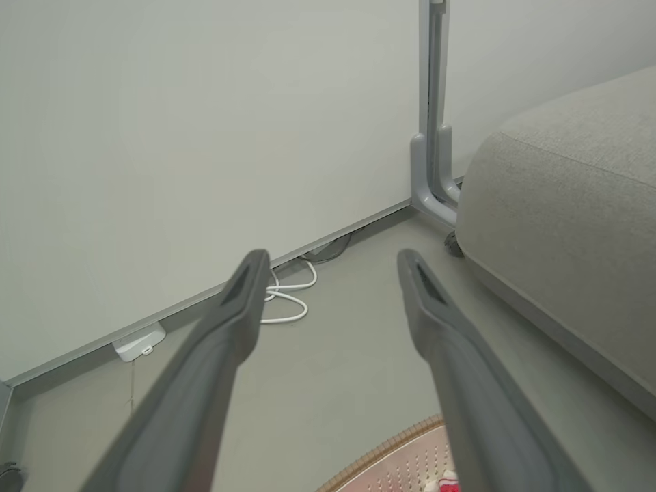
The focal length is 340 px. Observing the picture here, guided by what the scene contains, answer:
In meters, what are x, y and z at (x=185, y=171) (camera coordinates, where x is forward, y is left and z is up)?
(0.565, 0.238, 0.126)

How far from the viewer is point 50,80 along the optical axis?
0.428 meters

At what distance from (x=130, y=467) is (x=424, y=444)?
389 mm

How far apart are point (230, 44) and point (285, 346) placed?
0.531m

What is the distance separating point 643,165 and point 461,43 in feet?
1.597

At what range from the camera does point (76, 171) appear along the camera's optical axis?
495 mm

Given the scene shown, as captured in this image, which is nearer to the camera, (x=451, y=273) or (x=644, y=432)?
(x=644, y=432)

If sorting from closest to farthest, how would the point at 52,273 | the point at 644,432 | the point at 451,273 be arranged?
the point at 644,432 < the point at 52,273 < the point at 451,273

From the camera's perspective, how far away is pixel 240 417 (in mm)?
566

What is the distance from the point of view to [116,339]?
0.672 m

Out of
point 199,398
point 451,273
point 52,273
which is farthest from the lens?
point 451,273

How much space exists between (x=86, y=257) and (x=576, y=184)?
72.8 cm

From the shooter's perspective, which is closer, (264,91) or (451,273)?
(264,91)

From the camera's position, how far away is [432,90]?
70.9cm

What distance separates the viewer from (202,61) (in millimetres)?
494

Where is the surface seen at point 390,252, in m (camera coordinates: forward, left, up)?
(0.815, -0.154, -0.015)

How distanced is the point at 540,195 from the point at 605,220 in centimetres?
8.3

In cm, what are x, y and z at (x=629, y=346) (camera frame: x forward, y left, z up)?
(37.0, -35.4, -11.8)

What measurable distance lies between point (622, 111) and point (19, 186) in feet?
2.726

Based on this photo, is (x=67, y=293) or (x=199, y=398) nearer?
(x=199, y=398)

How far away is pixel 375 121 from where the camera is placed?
0.681 meters

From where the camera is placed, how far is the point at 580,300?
410 millimetres

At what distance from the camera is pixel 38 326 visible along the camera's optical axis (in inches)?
23.10
